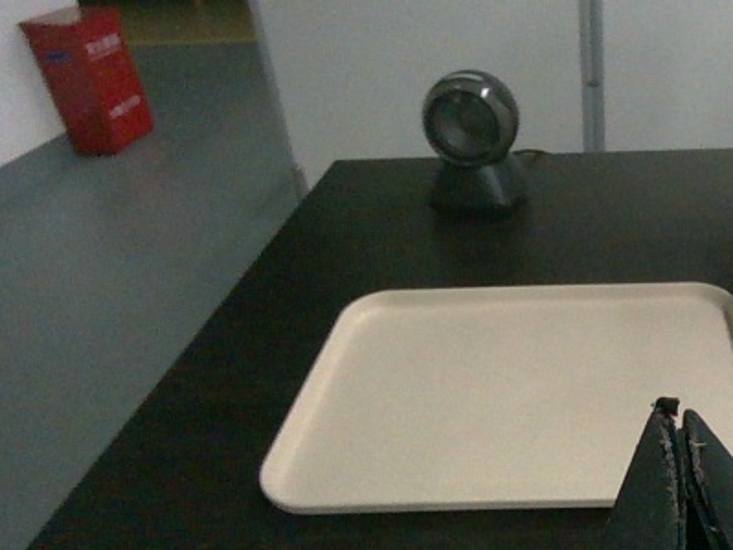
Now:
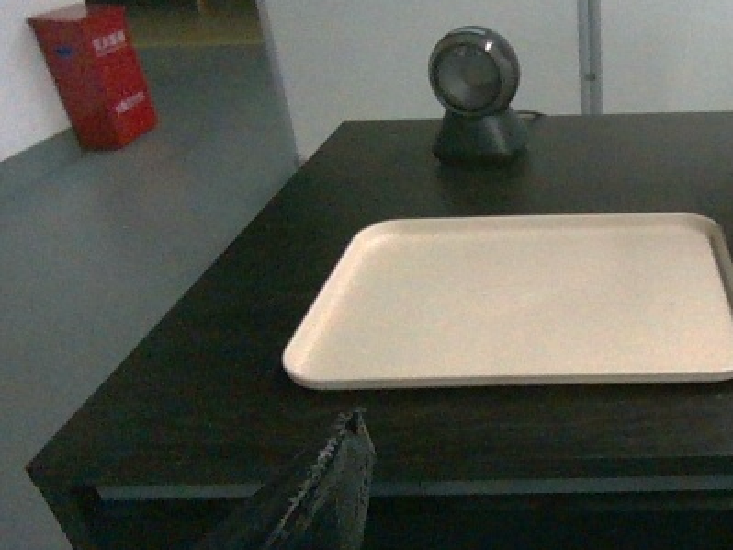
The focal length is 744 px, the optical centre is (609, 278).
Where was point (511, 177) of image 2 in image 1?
[511, 230]
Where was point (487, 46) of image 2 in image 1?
[484, 93]
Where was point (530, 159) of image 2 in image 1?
[531, 208]
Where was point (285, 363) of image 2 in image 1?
[263, 480]
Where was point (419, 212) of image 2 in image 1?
[413, 276]
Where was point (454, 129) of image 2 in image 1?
[450, 179]
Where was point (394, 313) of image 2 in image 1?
[384, 409]
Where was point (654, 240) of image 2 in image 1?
[665, 314]
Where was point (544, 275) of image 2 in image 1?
[547, 359]
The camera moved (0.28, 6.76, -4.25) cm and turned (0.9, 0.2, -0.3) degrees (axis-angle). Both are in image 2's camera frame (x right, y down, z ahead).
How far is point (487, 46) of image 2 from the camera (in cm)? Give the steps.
Same point in image 1: (484, 93)
Lens distortion: small
With the camera's turn undone = (484, 93) rotated by (-0.9, -0.2, 0.3) degrees = (483, 105)
Parallax in y = 105 - 46 = 59 px
Pixels from centre = 105 - 278 = -173 px
Depth = (focal length * move down - pixels from centre * move ahead) / parallax = (744 * 6.76 - (-173) * (-4.25)) / 59 = (5029.44 - 735.25) / 59 = 4294.19 / 59 = 72.8 cm
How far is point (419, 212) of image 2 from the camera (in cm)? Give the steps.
Same point in image 1: (413, 276)
Lens distortion: small
With the camera's turn undone = (413, 276) rotated by (-0.9, -0.2, 0.3) degrees = (410, 287)
Parallax in y = 287 - 212 = 75 px
Pixels from centre = 287 - 278 = 9 px
Depth = (focal length * move down - pixels from centre * move ahead) / parallax = (744 * 6.76 - 9 * (-4.25)) / 75 = (5029.44 - (-38.25)) / 75 = 5067.69 / 75 = 67.6 cm
